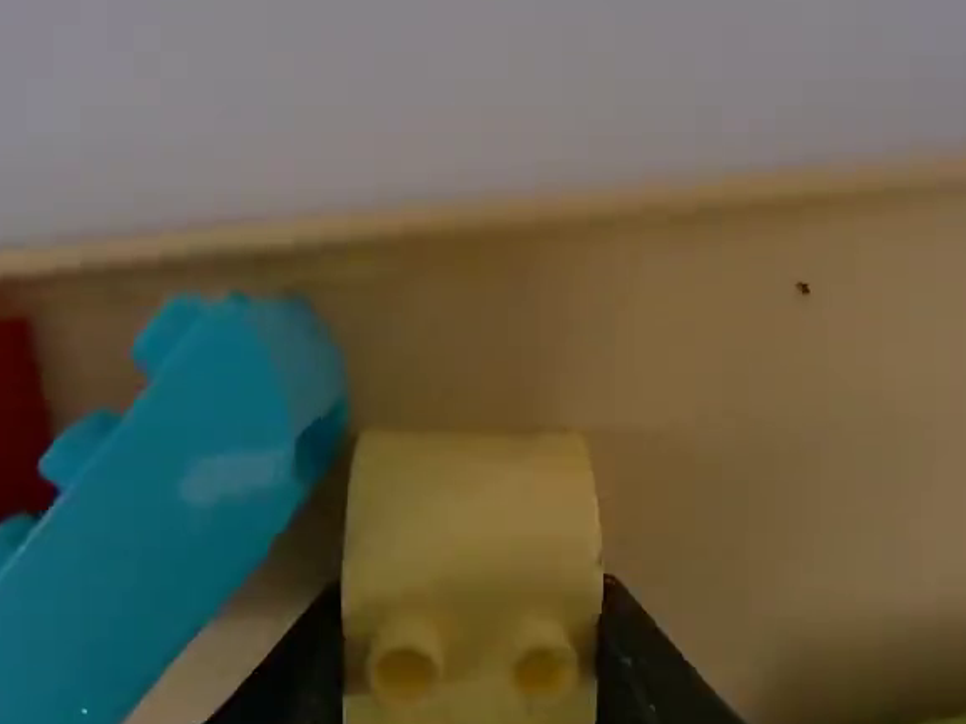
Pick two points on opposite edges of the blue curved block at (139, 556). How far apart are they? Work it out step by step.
Actual span ≈ 1.9 cm
Edges: (60, 494), (212, 614)
Span in the image = √((212 − 60)² + (614 − 494)²) = 194 px
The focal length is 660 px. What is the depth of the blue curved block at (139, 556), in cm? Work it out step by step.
Distance from the camera = focal length × actual span / span in the image = 660 × 1.9 / 194 = 6.5 cm
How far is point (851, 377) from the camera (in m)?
0.099
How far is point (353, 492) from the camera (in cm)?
8.2
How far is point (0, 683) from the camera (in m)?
0.066
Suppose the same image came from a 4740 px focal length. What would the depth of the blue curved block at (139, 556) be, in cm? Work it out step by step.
Distance from the camera = focal length × actual span / span in the image = 4740 × 1.9 / 194 = 46.4 cm
